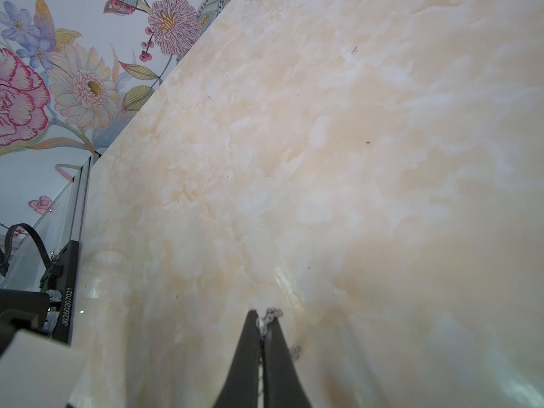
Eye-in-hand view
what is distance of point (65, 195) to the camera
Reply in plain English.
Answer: 434 mm.
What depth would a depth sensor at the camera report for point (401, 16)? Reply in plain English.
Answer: 165 mm.
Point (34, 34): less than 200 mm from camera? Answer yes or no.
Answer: no
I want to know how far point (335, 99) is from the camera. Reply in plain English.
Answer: Roughly 168 mm.
